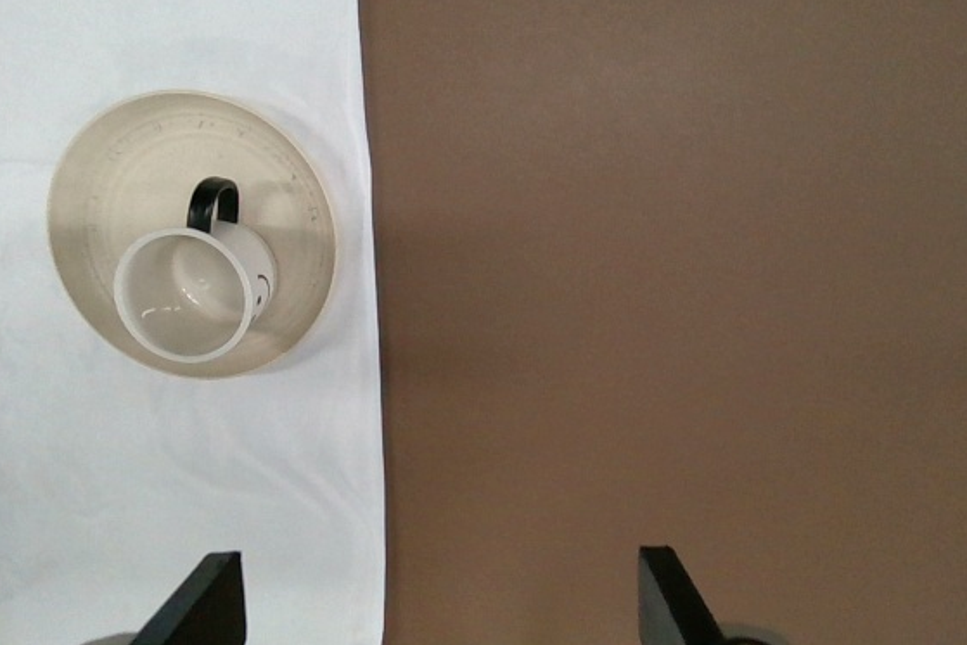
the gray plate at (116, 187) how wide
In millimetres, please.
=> The gray plate at (116, 187): about 230 millimetres.
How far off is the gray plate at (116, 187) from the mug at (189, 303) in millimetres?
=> Best guess: 106 millimetres.
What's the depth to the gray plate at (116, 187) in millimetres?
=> Roughly 529 millimetres.
